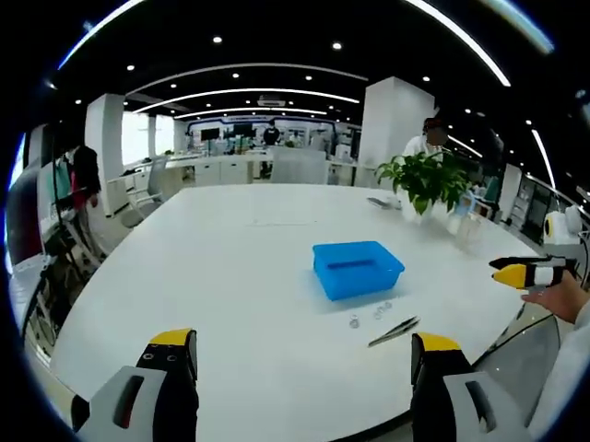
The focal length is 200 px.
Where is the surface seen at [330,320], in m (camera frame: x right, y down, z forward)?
(0.042, 0.141, 0.308)

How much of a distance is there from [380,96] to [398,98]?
0.412 metres

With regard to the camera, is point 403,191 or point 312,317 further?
point 403,191

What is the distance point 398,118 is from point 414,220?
2606 millimetres

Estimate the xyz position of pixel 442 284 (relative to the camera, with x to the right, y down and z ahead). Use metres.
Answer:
(0.352, 0.119, 0.401)

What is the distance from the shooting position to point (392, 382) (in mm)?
201

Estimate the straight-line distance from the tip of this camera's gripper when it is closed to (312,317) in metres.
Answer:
0.213

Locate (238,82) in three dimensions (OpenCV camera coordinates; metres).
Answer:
(-1.520, -3.508, 3.151)

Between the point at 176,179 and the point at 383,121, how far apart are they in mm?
3719

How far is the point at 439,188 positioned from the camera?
60.4 cm

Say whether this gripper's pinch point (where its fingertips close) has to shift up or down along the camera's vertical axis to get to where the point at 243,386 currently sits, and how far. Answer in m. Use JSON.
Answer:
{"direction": "down", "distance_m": 0.136}

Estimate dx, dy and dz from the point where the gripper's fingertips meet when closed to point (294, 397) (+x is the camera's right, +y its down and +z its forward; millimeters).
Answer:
(-18, 144, 71)

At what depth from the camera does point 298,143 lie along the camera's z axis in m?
4.728

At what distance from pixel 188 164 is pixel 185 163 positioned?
0.473ft

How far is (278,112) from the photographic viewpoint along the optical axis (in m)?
4.562

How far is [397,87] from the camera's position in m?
2.116

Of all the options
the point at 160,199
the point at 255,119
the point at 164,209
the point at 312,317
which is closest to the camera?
the point at 312,317

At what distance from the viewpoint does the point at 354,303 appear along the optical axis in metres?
0.346

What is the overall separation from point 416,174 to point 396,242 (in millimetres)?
306

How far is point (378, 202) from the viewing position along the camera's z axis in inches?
37.76

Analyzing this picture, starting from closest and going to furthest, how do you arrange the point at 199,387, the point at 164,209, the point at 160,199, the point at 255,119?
the point at 199,387
the point at 164,209
the point at 160,199
the point at 255,119

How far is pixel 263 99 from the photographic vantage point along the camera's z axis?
13.876ft

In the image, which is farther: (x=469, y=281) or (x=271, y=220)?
(x=271, y=220)

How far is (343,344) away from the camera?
266 mm

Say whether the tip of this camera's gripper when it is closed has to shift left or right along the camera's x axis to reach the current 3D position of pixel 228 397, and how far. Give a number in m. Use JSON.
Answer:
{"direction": "left", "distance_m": 0.103}

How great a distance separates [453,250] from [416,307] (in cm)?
39.7

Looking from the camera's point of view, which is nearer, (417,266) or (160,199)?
(417,266)
